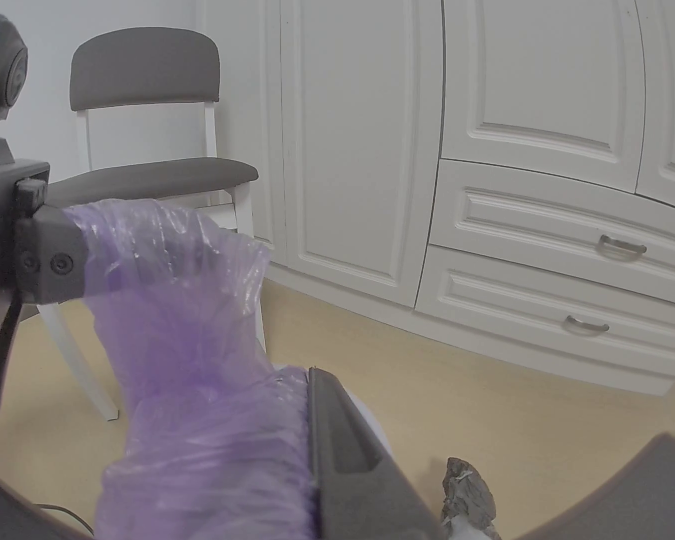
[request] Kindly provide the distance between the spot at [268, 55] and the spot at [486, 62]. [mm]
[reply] about 528 mm
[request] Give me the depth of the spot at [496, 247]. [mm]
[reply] about 492 mm
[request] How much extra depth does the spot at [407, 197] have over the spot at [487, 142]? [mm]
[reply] about 123 mm
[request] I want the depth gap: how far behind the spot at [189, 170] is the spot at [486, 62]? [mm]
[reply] about 67 mm
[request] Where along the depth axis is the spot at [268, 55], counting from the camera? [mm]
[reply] about 526 mm
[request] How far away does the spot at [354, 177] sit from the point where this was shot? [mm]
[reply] about 580 mm
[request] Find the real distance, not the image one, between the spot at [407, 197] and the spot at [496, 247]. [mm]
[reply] about 212 mm
